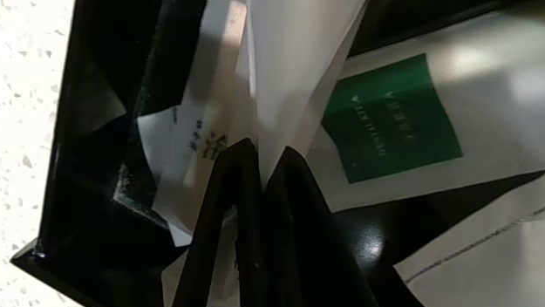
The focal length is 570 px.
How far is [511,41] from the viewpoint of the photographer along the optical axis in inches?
4.96

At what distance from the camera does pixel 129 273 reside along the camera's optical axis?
163 millimetres

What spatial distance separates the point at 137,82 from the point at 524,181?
0.11 metres

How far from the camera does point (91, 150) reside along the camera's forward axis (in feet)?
0.52

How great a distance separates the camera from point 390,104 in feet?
0.45

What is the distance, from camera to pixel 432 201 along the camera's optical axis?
14.9 cm

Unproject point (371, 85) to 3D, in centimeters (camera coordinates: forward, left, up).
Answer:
(13.8, -2.3, 1.6)

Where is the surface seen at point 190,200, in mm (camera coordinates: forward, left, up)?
(170, 25, -14)

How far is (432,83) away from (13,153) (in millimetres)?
157

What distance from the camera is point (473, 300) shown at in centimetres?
13.9

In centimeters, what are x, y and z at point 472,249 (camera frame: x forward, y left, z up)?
(13.8, -4.7, -2.3)

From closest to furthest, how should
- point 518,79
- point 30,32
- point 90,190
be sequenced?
point 518,79
point 90,190
point 30,32

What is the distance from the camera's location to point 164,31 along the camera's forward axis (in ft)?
0.54

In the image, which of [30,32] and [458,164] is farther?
[30,32]

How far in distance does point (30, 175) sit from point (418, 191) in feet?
0.48

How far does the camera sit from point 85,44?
5.28 inches

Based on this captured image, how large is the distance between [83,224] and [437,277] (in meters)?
0.10

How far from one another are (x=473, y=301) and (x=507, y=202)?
0.082 ft

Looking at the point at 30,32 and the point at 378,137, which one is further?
the point at 30,32

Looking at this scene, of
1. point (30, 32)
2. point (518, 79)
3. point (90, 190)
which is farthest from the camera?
point (30, 32)

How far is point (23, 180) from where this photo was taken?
0.701ft

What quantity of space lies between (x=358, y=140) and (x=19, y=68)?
126 millimetres
